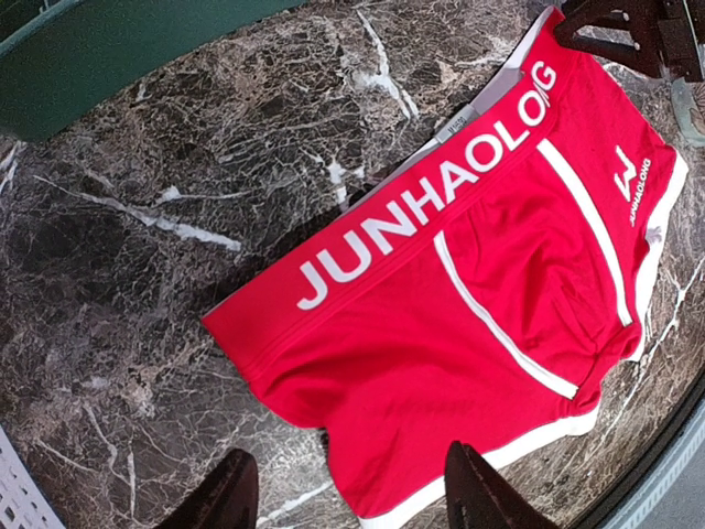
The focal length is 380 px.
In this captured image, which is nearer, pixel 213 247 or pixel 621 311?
pixel 213 247

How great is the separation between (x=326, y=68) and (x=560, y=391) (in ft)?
0.76

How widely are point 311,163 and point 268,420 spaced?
12.6 centimetres

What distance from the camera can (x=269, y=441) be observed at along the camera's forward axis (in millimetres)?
173

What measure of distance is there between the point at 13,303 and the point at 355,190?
186mm

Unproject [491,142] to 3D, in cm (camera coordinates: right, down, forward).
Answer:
(8.1, -6.7, 18.8)

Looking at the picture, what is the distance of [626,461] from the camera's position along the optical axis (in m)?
0.25

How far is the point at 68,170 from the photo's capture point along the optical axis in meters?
0.15

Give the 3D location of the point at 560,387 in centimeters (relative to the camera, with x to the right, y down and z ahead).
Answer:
(13.6, 7.6, 20.2)

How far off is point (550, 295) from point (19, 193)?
0.30m

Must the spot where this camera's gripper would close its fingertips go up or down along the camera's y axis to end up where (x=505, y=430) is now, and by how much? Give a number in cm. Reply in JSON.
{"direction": "down", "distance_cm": 4.4}

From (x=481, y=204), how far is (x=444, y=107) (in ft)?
0.19

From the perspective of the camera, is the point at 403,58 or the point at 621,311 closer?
the point at 403,58

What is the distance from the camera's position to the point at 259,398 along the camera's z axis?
16.3 centimetres

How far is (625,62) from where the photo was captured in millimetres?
172

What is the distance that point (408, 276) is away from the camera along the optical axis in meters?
0.18

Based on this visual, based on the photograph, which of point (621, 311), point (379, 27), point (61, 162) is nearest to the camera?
point (61, 162)

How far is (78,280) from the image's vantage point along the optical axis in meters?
0.15

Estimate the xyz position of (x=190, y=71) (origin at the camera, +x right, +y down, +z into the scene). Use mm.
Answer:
(-75, -96, 159)

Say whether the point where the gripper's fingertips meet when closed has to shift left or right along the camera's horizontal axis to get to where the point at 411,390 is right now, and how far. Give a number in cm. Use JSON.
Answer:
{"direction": "right", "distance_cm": 3.2}

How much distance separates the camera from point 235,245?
0.551ft

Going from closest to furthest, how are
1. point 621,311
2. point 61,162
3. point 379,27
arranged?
point 61,162 → point 379,27 → point 621,311

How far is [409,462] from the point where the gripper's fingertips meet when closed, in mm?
107

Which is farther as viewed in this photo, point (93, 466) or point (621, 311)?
point (621, 311)

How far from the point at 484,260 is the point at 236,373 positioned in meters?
0.14

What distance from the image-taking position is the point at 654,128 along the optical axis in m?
0.24

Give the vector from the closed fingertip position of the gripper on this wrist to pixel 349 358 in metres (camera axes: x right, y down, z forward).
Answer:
(0.001, -0.010, 0.083)
